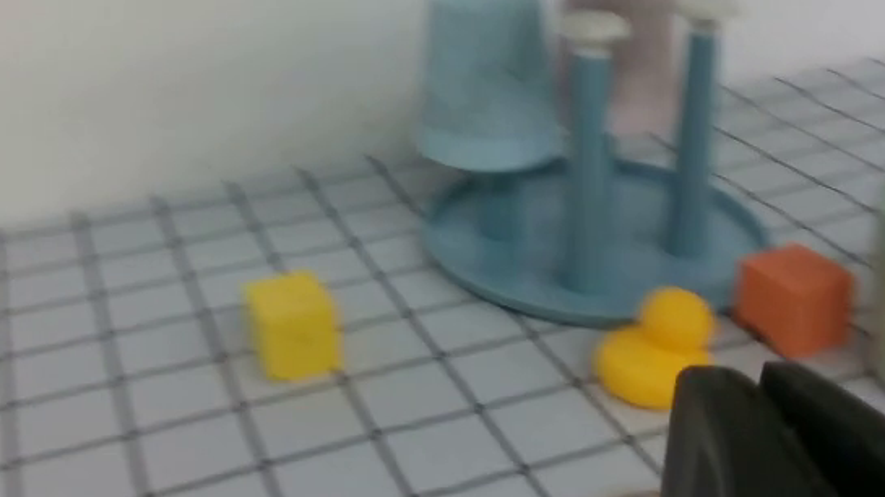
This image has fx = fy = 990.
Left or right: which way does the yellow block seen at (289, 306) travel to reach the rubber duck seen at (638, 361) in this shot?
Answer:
right
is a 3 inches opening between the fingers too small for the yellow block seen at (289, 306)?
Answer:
no
